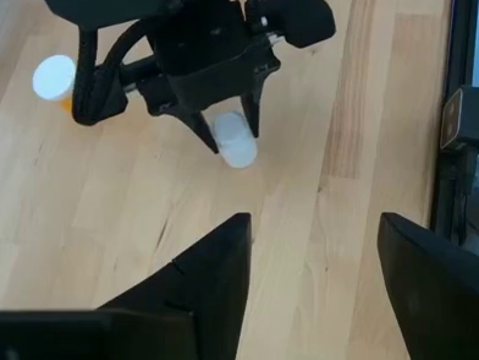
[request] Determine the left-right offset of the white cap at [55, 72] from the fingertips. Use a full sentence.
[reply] The left/right gap between the gripper fingers and the white cap at [55, 72] measures 0.220 metres to the left.
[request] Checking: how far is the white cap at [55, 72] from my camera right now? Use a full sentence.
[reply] Measured from the camera, the white cap at [55, 72] is 0.369 metres away.
